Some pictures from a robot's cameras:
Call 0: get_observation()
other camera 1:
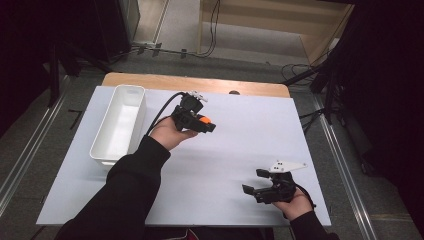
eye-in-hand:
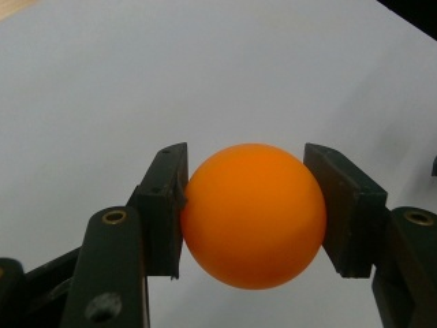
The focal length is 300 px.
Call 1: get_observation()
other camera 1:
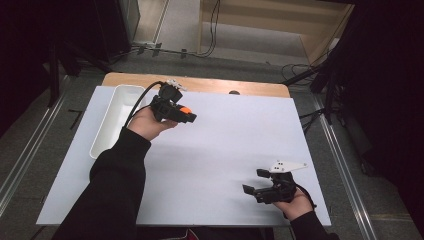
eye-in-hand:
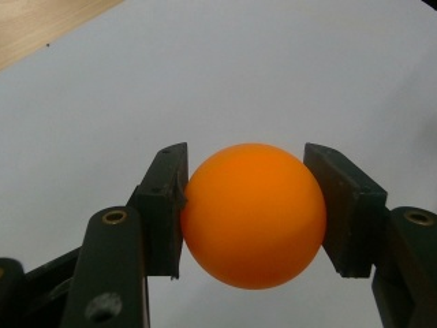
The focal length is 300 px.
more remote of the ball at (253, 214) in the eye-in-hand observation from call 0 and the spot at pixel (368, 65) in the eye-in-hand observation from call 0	spot at pixel (368, 65) in the eye-in-hand observation from call 0
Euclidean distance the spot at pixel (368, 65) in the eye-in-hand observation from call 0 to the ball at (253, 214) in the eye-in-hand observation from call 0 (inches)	11.8
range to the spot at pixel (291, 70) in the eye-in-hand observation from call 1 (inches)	12.2
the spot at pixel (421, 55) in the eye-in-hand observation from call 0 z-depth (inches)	13.1
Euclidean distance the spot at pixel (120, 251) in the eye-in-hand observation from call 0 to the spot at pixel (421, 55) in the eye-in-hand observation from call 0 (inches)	15.6
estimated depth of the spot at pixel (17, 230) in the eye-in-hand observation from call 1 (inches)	8.6
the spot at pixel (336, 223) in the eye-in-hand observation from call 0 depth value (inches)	3.3
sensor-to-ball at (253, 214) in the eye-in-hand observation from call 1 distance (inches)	3.1
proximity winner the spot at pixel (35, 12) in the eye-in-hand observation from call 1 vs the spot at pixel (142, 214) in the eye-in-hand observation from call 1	spot at pixel (142, 214) in the eye-in-hand observation from call 1
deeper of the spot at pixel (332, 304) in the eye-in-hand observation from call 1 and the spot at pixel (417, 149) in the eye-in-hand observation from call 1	spot at pixel (417, 149) in the eye-in-hand observation from call 1
